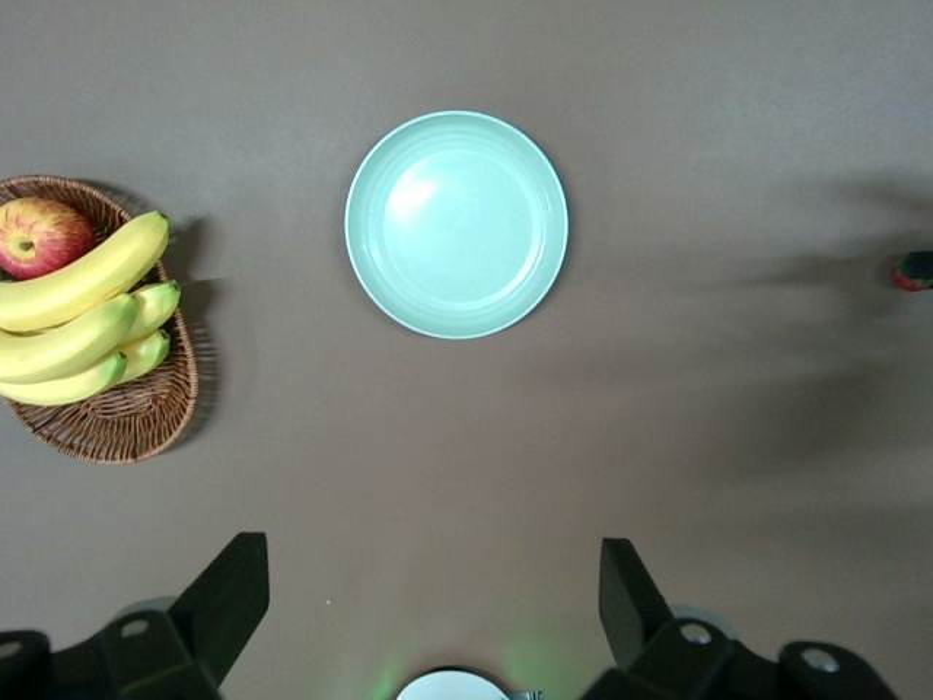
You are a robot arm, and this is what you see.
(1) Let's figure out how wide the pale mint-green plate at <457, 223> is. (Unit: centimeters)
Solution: 20 cm.
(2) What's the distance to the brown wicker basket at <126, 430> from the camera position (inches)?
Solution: 23 in.
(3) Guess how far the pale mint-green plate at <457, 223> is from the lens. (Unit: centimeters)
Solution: 52 cm.
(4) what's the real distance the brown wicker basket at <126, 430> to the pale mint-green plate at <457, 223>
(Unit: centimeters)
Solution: 40 cm.
